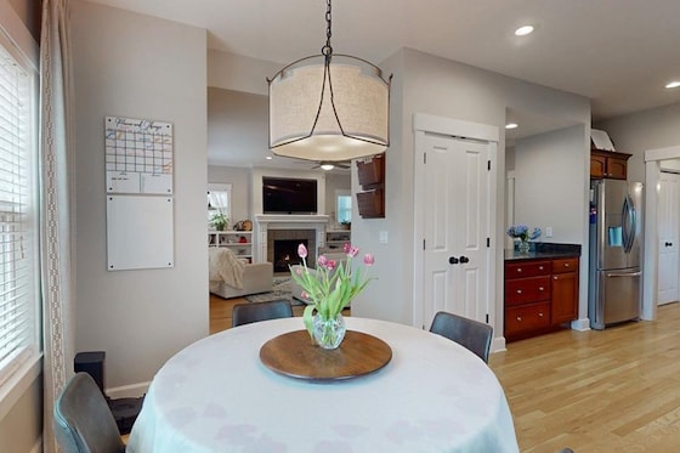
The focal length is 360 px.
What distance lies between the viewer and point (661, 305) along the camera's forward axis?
5653 millimetres

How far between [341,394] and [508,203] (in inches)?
224

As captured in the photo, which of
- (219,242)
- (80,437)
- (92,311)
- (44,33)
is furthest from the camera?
(219,242)

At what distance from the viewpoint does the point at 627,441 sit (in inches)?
86.0

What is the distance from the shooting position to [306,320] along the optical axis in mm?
1455

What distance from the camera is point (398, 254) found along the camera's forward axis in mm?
3071

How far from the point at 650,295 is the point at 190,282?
18.0 ft

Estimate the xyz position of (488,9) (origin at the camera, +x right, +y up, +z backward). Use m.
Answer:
(0.99, 1.46, -2.51)

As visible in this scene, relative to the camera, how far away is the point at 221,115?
4506 millimetres

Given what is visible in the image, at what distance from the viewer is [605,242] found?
4.38m

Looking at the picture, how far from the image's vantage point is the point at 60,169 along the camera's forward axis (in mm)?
1870

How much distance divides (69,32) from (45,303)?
1621 mm

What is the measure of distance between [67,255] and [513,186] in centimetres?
585

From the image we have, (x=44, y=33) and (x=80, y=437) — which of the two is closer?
(x=80, y=437)

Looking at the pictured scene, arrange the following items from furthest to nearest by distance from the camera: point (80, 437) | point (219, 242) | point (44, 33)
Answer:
point (219, 242)
point (44, 33)
point (80, 437)

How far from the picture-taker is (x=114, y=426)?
1.17 metres

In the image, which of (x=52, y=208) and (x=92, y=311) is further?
(x=92, y=311)

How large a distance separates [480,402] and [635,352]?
3.61 meters

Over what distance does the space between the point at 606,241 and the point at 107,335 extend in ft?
16.7

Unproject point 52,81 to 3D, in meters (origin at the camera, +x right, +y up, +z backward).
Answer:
(-1.51, 0.76, -1.84)

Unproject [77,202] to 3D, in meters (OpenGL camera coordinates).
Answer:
(-1.70, 0.16, -2.26)

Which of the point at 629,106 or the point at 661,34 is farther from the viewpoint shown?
the point at 629,106

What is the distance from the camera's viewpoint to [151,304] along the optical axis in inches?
98.0
